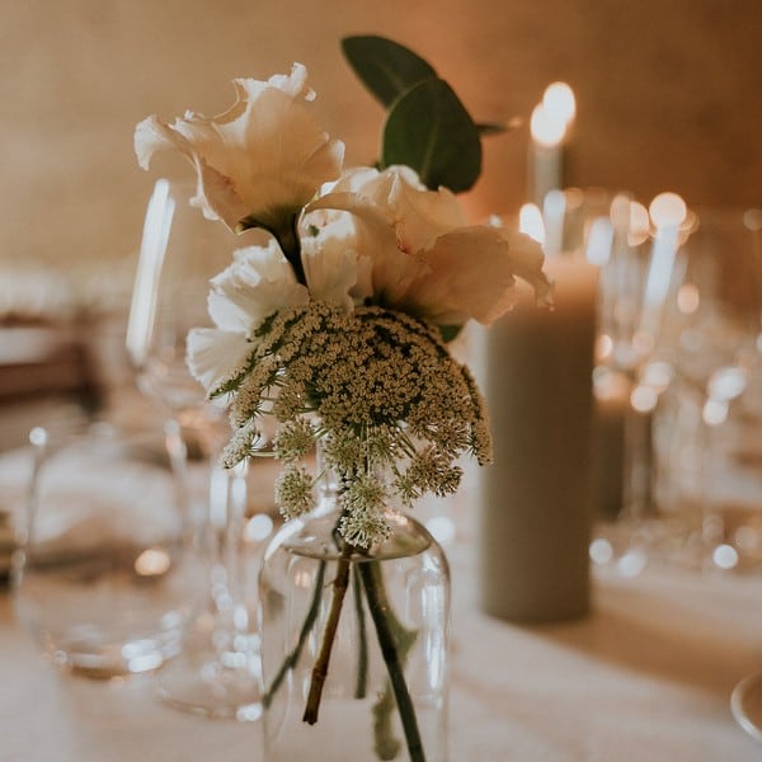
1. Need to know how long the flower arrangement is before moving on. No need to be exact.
23 cm or so.
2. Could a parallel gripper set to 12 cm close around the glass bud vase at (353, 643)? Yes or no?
Yes
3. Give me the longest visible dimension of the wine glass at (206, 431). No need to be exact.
It comes to about 24 cm.
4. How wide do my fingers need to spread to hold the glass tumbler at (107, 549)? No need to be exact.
Something like 8 cm.
